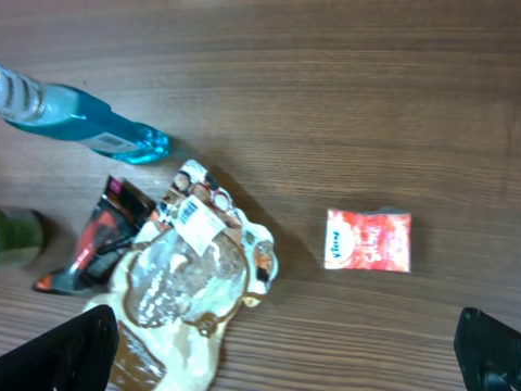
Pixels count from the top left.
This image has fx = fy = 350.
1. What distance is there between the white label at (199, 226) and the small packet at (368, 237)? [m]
0.154 m.
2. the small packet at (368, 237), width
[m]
0.048 m.
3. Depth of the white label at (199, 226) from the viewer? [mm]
328 mm.
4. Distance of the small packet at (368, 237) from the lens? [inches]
11.9 in.
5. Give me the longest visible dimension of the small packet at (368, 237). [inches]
2.8 in.
